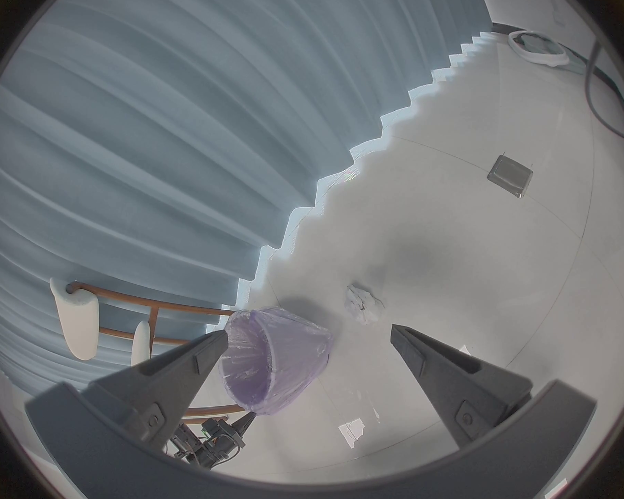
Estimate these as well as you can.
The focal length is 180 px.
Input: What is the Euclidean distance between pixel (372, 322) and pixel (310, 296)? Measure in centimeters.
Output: 23.2 centimeters
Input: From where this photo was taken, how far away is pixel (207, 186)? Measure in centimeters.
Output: 47.2 centimeters
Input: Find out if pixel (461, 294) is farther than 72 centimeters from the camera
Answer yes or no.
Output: no
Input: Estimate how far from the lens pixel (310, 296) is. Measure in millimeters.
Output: 605 millimeters
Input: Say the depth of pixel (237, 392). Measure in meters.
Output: 0.350 meters
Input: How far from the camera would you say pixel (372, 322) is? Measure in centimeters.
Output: 45.3 centimeters
